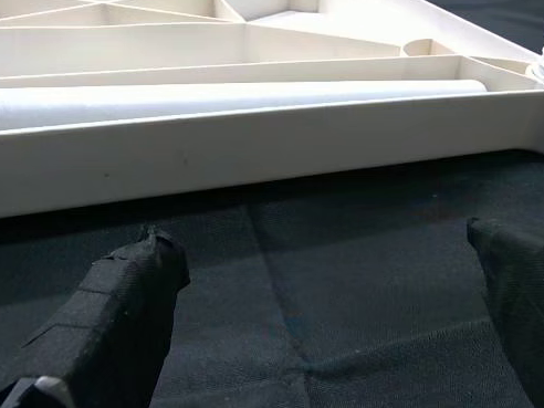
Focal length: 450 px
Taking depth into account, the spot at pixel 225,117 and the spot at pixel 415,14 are 242 millimeters apart.
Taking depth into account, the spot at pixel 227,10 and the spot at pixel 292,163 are 171 millimeters apart.
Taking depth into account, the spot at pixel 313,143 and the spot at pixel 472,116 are 81 millimeters apart.
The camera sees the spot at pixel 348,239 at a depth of 177 millimeters.
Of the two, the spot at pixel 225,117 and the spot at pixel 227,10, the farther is the spot at pixel 227,10.
